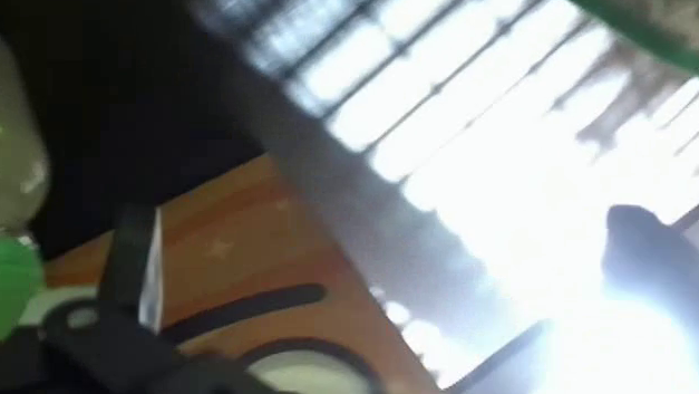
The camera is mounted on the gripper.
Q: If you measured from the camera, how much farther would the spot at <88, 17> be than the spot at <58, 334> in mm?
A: 247 mm.
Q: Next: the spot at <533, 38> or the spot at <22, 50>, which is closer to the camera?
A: The spot at <22, 50>.
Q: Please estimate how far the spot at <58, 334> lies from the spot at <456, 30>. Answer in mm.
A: 385 mm.
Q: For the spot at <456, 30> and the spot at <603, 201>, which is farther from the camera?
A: The spot at <603, 201>.
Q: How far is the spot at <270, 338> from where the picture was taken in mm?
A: 348 mm.
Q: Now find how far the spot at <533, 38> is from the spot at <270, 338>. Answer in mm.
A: 253 mm.
